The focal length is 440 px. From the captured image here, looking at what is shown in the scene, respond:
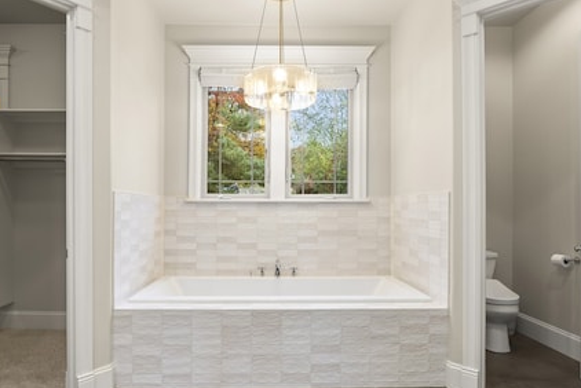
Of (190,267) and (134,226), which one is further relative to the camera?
(190,267)

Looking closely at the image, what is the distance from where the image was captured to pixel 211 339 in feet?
8.78

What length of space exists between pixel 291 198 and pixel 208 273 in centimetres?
98

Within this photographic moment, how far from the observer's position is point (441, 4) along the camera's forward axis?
290 centimetres

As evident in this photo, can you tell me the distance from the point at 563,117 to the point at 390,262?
177cm

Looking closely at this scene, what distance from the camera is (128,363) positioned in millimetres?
2644

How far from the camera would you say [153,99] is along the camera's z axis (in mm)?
3524

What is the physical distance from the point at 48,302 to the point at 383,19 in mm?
3826

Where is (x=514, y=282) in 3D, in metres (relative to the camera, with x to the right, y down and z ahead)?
(2.01, 0.80, 4.03)

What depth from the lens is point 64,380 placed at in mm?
2746

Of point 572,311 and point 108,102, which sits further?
point 572,311

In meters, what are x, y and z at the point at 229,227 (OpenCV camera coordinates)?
(-0.55, 0.30, 3.87)

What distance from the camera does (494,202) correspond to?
4.09 metres

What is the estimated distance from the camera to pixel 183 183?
3.89 m

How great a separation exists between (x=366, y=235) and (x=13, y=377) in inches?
112

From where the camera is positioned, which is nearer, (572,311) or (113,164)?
(113,164)

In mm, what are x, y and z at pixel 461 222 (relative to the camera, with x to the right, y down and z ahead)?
(1017, 170, 2660)

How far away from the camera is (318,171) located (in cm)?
402

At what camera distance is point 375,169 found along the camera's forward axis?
3.96 m

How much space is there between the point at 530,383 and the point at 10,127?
4.34 m

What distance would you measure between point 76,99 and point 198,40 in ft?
5.59
